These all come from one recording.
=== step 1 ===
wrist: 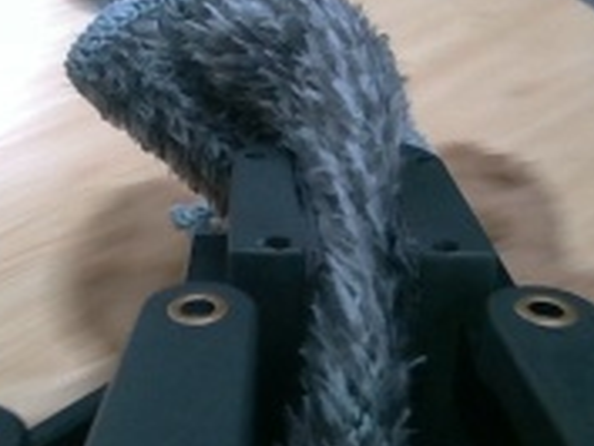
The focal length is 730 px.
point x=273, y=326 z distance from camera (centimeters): 8.7
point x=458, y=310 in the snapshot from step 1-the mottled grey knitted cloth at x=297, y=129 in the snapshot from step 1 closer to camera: point x=458, y=310 in the snapshot from step 1
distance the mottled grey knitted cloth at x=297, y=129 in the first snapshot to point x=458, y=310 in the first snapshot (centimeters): 3.7
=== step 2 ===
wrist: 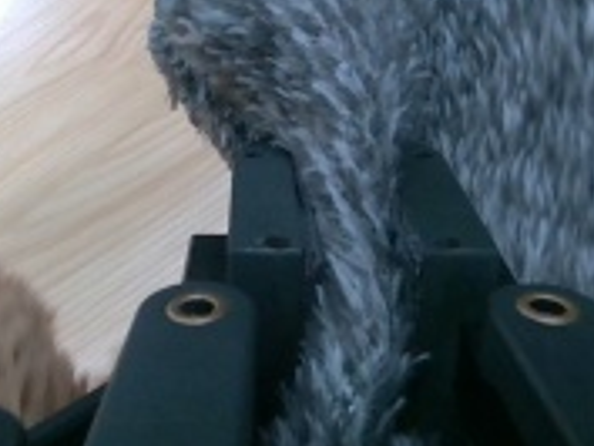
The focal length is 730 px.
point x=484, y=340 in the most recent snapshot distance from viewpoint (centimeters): 7.8
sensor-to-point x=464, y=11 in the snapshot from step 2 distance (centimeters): 14.2
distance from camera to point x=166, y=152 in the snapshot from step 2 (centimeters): 24.3
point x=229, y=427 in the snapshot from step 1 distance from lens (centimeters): 6.1
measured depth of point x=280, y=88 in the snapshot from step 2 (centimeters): 10.9
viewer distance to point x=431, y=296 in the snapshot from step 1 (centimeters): 8.7
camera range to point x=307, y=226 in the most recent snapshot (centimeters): 9.5
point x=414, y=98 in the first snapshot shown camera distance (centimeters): 38.4
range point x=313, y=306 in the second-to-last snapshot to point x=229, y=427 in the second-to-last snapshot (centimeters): 3.0
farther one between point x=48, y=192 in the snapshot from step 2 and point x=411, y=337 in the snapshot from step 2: point x=48, y=192 in the snapshot from step 2
